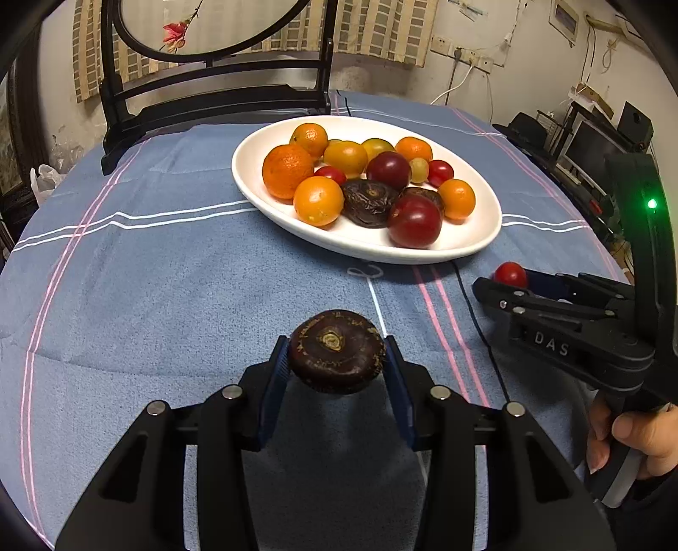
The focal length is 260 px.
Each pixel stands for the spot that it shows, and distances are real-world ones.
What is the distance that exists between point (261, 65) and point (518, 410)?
1.430 ft

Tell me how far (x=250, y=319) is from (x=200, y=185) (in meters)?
0.168

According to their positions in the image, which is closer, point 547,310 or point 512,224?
point 547,310

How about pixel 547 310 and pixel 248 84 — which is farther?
pixel 248 84

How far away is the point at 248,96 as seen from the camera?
0.993 feet

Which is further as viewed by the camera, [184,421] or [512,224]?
[512,224]

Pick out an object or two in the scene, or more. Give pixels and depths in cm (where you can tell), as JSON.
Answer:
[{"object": "white plate", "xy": [479, 237]}, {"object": "dark brown round fruit", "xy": [337, 350], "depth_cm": 10.7}, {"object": "dark wooden chair", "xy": [212, 98], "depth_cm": 28.9}]

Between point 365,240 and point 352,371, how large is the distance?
11.0cm

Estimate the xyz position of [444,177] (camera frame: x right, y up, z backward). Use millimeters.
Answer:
(115, 107, -244)

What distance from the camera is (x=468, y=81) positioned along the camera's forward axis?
0.824 meters

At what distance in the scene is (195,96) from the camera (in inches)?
10.98

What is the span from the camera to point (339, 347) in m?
0.107

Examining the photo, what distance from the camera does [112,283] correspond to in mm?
145

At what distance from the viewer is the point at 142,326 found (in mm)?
131

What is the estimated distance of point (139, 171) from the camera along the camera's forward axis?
238 millimetres

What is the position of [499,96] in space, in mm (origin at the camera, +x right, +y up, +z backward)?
(828, 920, -872)

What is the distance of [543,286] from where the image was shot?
15.9 cm

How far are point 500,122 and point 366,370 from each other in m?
1.497
